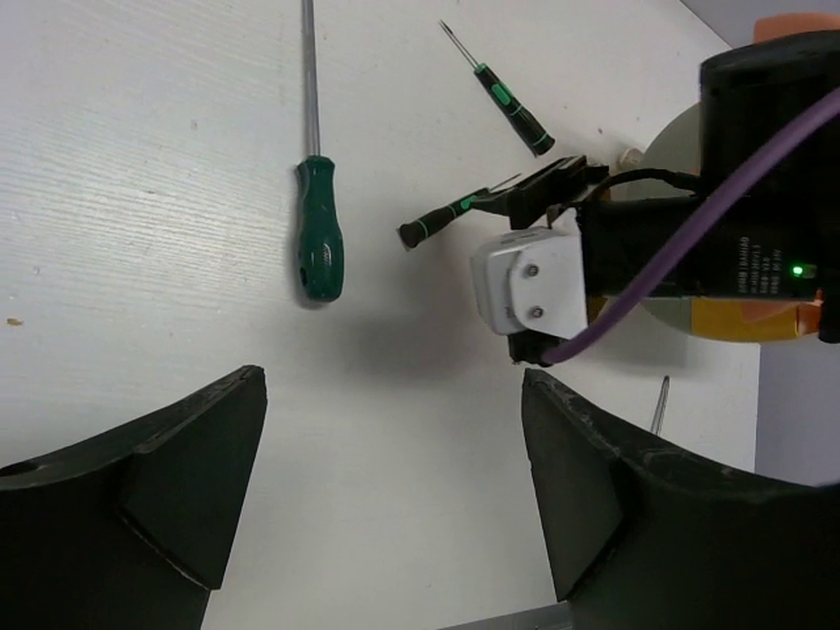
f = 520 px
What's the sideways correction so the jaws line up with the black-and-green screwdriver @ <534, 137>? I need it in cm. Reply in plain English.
The side offset from the fingertips to the black-and-green screwdriver @ <534, 137> works out to 11.7 centimetres to the right.
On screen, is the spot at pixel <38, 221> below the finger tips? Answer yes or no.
No.
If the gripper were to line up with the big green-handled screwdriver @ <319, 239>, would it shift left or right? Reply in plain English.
In this image, the big green-handled screwdriver @ <319, 239> sits on the gripper's left.
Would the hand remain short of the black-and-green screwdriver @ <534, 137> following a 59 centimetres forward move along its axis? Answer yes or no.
No.
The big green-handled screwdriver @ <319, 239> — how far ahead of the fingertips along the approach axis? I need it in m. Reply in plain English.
For the fingertips to be even with the big green-handled screwdriver @ <319, 239>, the arm must advance 0.173 metres.
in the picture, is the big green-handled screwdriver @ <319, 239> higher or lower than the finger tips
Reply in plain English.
The big green-handled screwdriver @ <319, 239> is higher in the picture.
